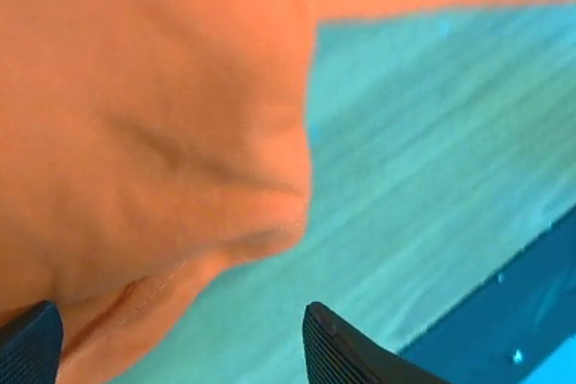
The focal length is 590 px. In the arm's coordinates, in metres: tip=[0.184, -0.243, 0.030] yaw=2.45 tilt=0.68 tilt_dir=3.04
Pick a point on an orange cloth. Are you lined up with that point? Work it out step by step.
Orange cloth: pixel (11, 91)
Going straight down, the gripper lands at: (144, 281)
Error right in the picture ≈ -0.027 m
Error up in the picture ≈ 0.057 m
Picture right, in the arm's axes = (cos(yaw), sin(yaw)) = (cos(2.45), sin(2.45)) = (-0.770, 0.638)
Picture up, in the arm's axes = (-sin(yaw), cos(yaw)) = (-0.638, -0.770)
Move = error right * picture right + error up * picture up = -0.027 * (-0.770, 0.638) + 0.057 * (-0.638, -0.770) = (-0.016, -0.061) m
Goal = tip + move = (0.184, -0.243) + (-0.016, -0.061) = (0.168, -0.304) m
Length of the move = sqrt((-0.016)^2 + (-0.061)^2) = 0.063 m
Lined up (within 0.02 m)? 0.063 >= 0.02, so no
